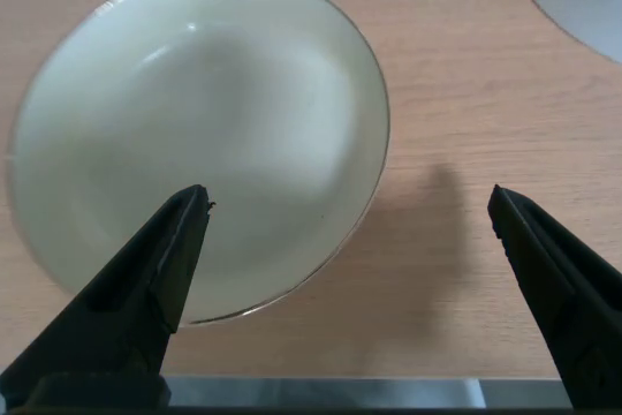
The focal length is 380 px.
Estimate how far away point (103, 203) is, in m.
0.165
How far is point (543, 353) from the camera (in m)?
0.143
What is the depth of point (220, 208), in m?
0.172
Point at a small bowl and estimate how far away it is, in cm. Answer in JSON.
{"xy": [218, 93], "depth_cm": 18.6}
